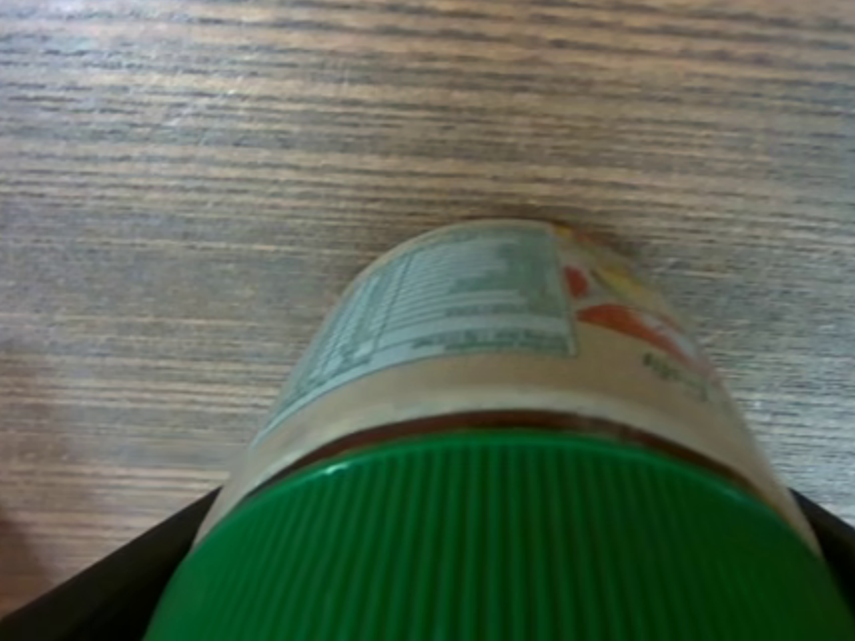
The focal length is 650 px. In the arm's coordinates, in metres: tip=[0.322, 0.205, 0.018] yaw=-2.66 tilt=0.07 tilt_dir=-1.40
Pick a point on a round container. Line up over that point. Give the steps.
Round container: pixel (502, 482)
Going straight down, the gripper lands at: (503, 410)
Error right in the image ~ -0.001 m
Error up in the image ~ 0.033 m, ignoring height (the point only appears below the landing spot because of the viewpoint)
Image right, in the arm's axes = (cos(yaw), sin(yaw)) = (cos(-2.66), sin(-2.66)) = (-0.886, -0.463)
Image up, in the arm's axes = (-sin(yaw), cos(yaw)) = (0.463, -0.886)
Move = error right * image right + error up * image up = -0.001 * (-0.886, -0.463) + 0.033 * (0.463, -0.886) = (0.016, -0.029) m
Goal = tip + move = (0.322, 0.205) + (0.016, -0.029) = (0.338, 0.176) m
Distance to move = sqrt(0.016**2 + (-0.029)**2) = 0.033 m
Lined up before moving (within 0.02 m)? 0.033 >= 0.02, so no
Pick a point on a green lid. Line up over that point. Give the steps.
Green lid: pixel (470, 534)
Going straight down, the gripper lands at: (503, 410)
Error right in the image ~ -0.003 m
Error up in the image ~ 0.032 m, ignoring height (the point only appears below the landing spot because of the viewpoint)
Image right, in the arm's axes = (cos(yaw), sin(yaw)) = (cos(-2.66), sin(-2.66)) = (-0.886, -0.463)
Image up, in the arm's axes = (-sin(yaw), cos(yaw)) = (0.463, -0.886)
Move = error right * image right + error up * image up = -0.003 * (-0.886, -0.463) + 0.032 * (0.463, -0.886) = (0.017, -0.027) m
Goal = tip + move = (0.322, 0.205) + (0.017, -0.027) = (0.339, 0.178) m
Distance to move = sqrt(0.017**2 + (-0.027)**2) = 0.032 m
Lined up before moving (within 0.02 m)? 0.032 >= 0.02, so no
